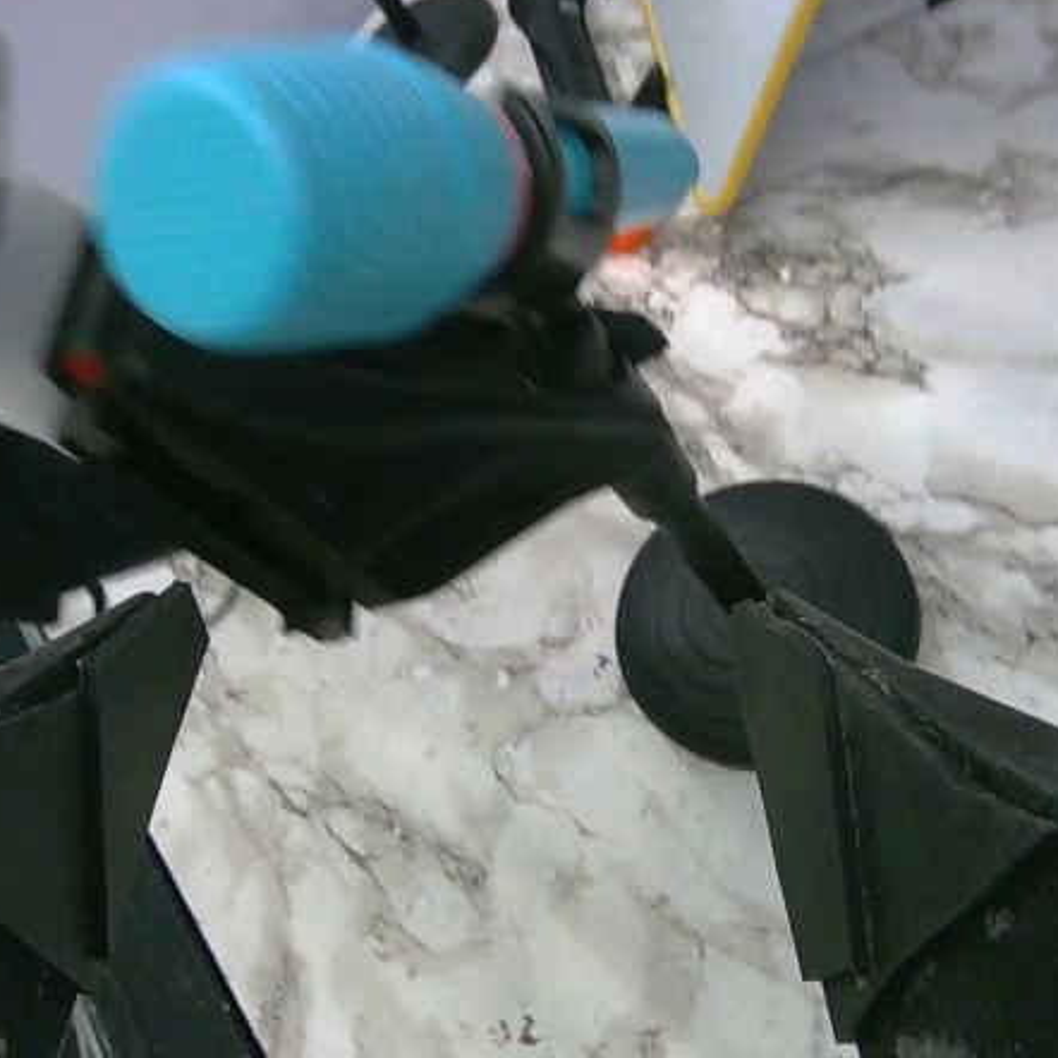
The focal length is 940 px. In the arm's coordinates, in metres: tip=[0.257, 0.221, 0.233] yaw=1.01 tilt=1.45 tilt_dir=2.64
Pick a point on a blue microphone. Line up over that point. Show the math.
Blue microphone: at (302, 197)
Where the gripper would land: (796, 857)
Gap right in the image ≈ 0.013 m (measured in the arm's xy plane; from this camera angle, the point appears left of the landing spot)
Gap up in the image ≈ 0.026 m
Image right, in the arm's axes = (cos(yaw), sin(yaw)) = (cos(1.01), sin(1.01)) = (0.532, 0.847)
Image up, in the arm's axes = (-sin(yaw), cos(yaw)) = (-0.847, 0.532)
Move = gap right * image right + gap up * image up = 0.013 * (0.532, 0.847) + 0.026 * (-0.847, 0.532) = (-0.015, 0.025) m
Goal = tip + move = (0.257, 0.221) + (-0.015, 0.025) = (0.242, 0.246) m
Length of the move = sqrt((-0.015)^2 + 0.025^2) = 0.029 m
Lined up before the move (within 0.02 m)? 0.029 >= 0.02, so no
